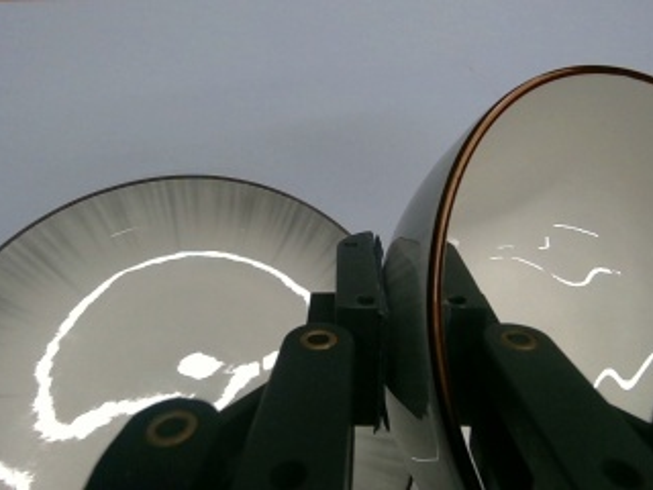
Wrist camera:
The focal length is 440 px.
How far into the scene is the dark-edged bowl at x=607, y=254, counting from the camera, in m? 0.11
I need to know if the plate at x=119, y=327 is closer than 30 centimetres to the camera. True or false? true
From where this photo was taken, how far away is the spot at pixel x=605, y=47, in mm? 362
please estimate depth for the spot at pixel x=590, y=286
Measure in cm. 12
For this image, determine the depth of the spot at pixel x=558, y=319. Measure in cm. 12
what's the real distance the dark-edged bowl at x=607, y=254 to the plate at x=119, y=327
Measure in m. 0.18
